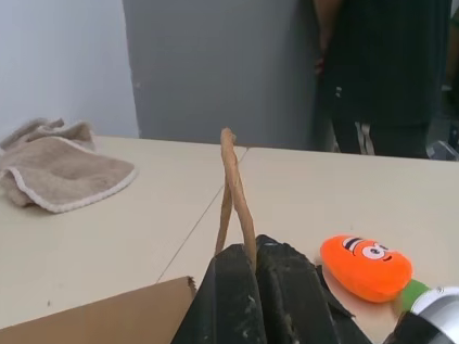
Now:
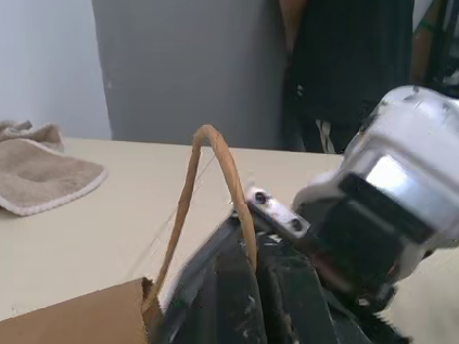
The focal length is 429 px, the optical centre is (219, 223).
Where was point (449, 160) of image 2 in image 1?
moved
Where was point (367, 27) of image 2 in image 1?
[399, 26]
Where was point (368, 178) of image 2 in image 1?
moved
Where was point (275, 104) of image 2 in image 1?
[303, 104]
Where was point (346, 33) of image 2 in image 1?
[378, 31]
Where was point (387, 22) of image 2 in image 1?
[421, 20]
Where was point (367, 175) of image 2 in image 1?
moved
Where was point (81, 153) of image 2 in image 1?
[112, 151]
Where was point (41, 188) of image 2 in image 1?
[74, 186]
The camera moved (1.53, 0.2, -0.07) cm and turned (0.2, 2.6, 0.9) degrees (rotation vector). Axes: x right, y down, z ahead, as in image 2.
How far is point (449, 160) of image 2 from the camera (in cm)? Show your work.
Same point in image 1: it moved, so can't triangulate
Depth: about 13.1 cm
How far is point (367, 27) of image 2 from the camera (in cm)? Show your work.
Same point in image 1: (399, 26)
Lens distortion: small
Corrected for the turn = (399, 26) rotated by (-0.2, -2.6, -0.9) degrees = (373, 29)
Disparity in x = 373 - 367 = 6 px, too small to triangulate
Depth: about 88.5 cm
